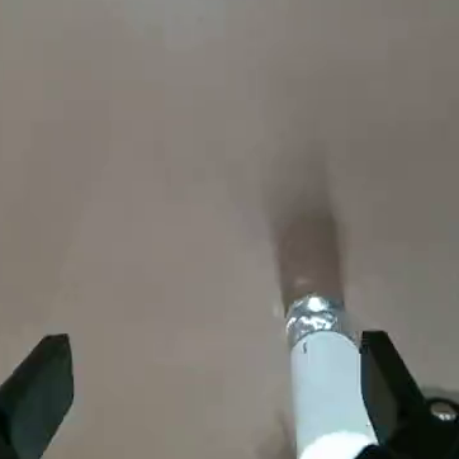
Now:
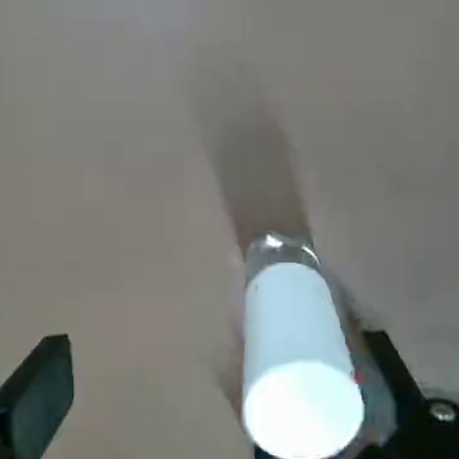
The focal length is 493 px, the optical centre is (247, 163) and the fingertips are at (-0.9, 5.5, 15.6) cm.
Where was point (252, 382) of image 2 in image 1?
[300, 446]
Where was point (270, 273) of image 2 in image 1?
[312, 340]
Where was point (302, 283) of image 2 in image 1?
[338, 352]
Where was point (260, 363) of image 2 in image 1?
[307, 430]
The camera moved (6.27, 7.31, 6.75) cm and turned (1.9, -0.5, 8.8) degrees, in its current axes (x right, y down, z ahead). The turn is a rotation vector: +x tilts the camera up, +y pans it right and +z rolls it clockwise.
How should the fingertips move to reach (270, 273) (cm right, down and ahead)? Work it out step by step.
Match in image 1: (312, 340)
Lens distortion: small
Without the rotation = (312, 340) rotated by (-1.9, 0.5, -8.8) degrees = (345, 346)
Disparity in x = 345 - 270 = 75 px
Pixels from centre = 345 - 247 = 98 px
Depth = (focal length * move right - pixels from centre * move ahead) / disparity = (493 * 6.27 - 98 * 6.75) / 75 = (3091.11 - 661.5) / 75 = 2429.61 / 75 = 32.4 cm
Right of the camera = (x - centre x) * depth / focal length = (270 - 247) * 32.4 / 493 = 1.5 cm
Down from the camera = (y - centre y) * depth / focal length = (273 - 163) * 32.4 / 493 = 7.2 cm
Offset = (right, down, depth) - fingertips = (1.5, 7.2, 32.4) - (-0.9, 5.5, 15.6) = (2.4, 1.7, 16.8) cm
Between the fingers? no
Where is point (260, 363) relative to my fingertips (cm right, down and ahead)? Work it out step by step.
Match in image 1: (307, 430)
Lens distortion: small
Without the rotation = (307, 430) rotated by (-1.9, 0.5, -8.8) degrees = (355, 439)
Disparity in x = 355 - 260 = 95 px
Pixels from centre = 355 - 247 = 108 px
Depth = (focal length * move right - pixels from centre * move ahead) / disparity = (493 * 6.27 - 108 * 6.75) / 95 = (3091.11 - 729) / 95 = 2362.11 / 95 = 24.9 cm
Right of the camera = (x - centre x) * depth / focal length = (260 - 247) * 24.9 / 493 = 0.7 cm
Down from the camera = (y - centre y) * depth / focal length = (363 - 163) * 24.9 / 493 = 10.1 cm
Offset = (right, down, depth) - fingertips = (0.7, 10.1, 24.9) - (-0.9, 5.5, 15.6) = (1.6, 4.6, 9.3) cm
Between the fingers? no
